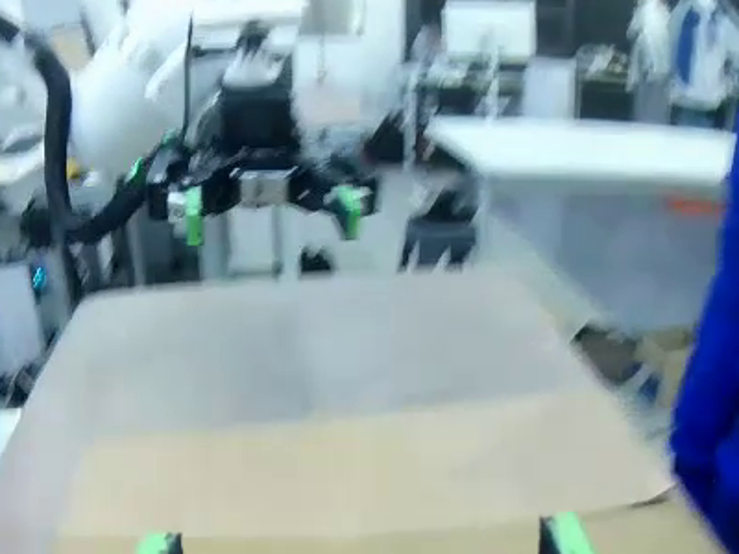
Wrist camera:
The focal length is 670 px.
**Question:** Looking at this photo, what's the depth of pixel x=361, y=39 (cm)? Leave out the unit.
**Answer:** 593.2

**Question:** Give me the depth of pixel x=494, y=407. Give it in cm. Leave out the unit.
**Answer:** 43.6

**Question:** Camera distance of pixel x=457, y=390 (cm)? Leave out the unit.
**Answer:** 63.9

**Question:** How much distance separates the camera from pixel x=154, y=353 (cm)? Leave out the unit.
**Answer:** 70.9

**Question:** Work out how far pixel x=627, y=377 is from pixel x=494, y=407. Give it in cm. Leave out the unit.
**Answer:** 197.8

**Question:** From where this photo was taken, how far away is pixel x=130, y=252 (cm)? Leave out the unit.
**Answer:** 213.0

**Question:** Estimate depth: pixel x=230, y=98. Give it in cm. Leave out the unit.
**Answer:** 46.4

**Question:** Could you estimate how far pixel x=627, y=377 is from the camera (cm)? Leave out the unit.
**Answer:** 221.4

